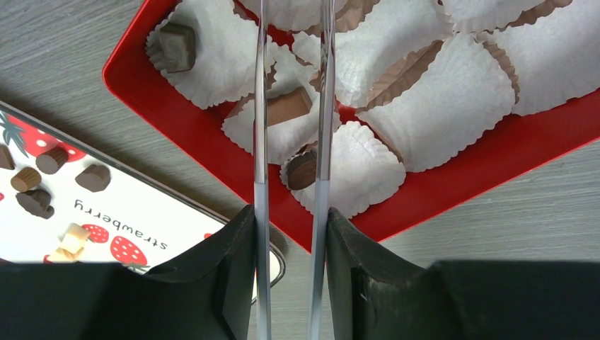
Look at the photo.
Question: I'd like to know the width of the chocolate seen at (177, 35).
Answer: about 2.0 centimeters

Question: Report the point-to-point distance between the chocolate seen at (177, 35) and the red box seen at (530, 139).
Answer: about 22.0 centimeters

Question: Camera-to-chocolate seen at (177, 35) range?
Answer: about 18.7 centimeters

